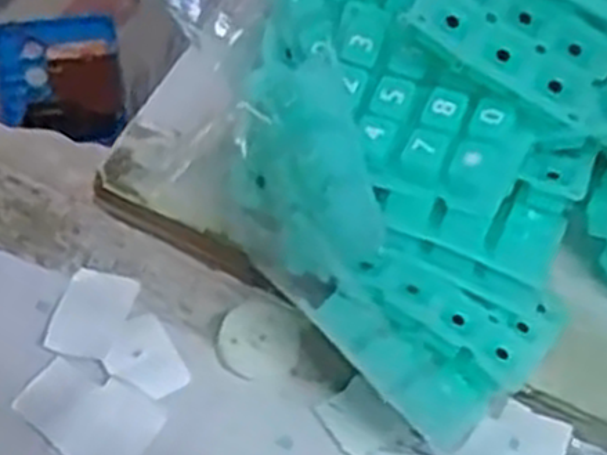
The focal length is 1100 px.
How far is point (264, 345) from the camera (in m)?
0.315
